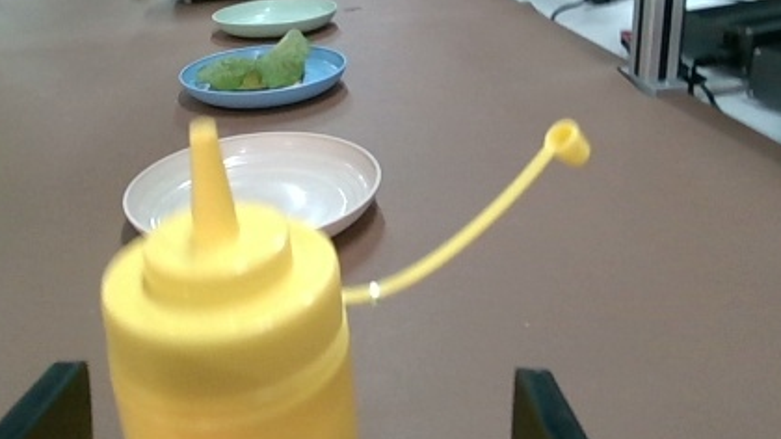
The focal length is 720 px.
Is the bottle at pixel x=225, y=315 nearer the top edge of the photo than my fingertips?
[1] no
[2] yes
[2]

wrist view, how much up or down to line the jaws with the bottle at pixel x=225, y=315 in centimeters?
1.9 cm up

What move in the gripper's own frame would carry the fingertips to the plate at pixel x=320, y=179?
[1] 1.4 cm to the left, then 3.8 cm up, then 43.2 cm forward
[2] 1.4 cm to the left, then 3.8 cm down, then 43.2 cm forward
[2]

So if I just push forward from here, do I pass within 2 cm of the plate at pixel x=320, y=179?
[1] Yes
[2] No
[2]

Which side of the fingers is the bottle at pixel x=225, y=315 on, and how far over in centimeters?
1.7 cm to the left

